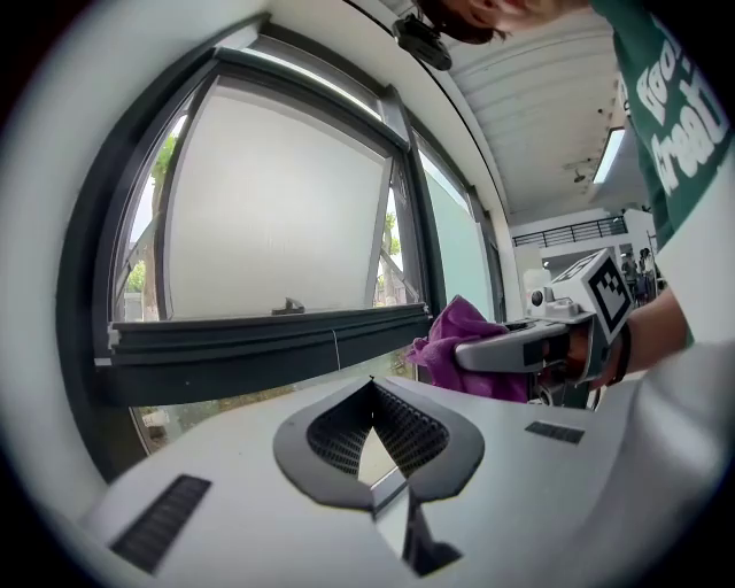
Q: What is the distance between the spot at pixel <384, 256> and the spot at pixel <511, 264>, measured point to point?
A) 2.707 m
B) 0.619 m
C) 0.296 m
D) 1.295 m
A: A)
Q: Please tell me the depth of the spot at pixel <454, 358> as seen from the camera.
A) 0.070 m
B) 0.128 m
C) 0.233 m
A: B)
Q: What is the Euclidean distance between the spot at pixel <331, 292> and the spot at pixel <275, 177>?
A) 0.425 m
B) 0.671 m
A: A)
